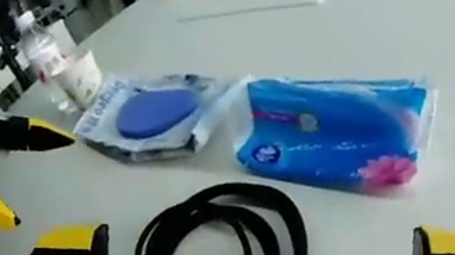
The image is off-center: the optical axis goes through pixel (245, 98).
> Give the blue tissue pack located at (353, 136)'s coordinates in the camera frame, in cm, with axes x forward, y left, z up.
(19.8, -6.7, -2.5)
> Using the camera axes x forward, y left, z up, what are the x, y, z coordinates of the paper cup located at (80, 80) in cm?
(33.9, 23.3, 2.7)
